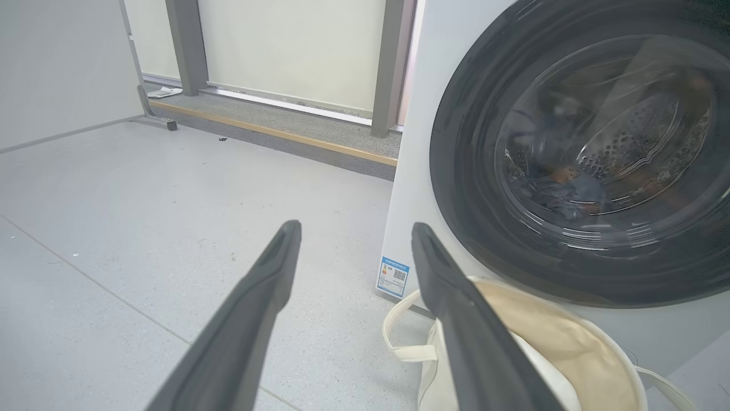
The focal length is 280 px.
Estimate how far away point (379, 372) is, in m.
0.53
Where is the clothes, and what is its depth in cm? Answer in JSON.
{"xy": [562, 191], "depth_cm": 46.8}
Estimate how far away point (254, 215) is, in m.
0.85
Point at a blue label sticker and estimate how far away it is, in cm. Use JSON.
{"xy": [393, 277], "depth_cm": 61.2}
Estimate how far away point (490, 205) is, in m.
0.44
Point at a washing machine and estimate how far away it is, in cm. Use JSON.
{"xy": [419, 142], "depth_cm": 45.2}
